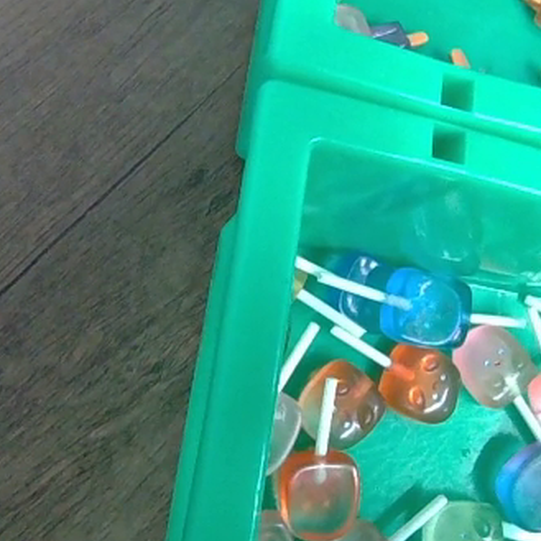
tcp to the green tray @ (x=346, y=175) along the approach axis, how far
Looks like 1.6 inches.
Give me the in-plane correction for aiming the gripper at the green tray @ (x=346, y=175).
Approximately 0.5 inches right and 1.0 inches up.
